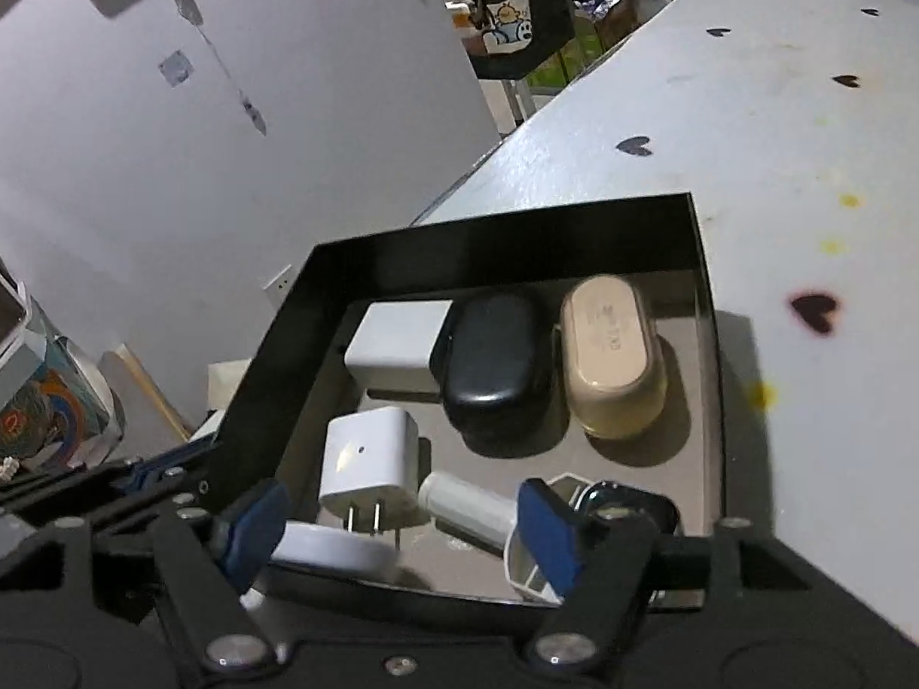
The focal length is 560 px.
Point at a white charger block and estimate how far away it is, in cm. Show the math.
Position in the image: (395, 339)
Edge pixels: (395, 391), (399, 301)
Size in pixels = sqrt((399 - 395)^2 + (391 - 301)^2) = 90 px
Actual size: about 4.8 cm
Distance from the camera = focal length * actual size / size in pixels = 560 * 4.8 / 90 = 29.9 cm
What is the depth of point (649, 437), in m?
0.22
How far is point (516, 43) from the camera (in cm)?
127.4
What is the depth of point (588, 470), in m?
0.22
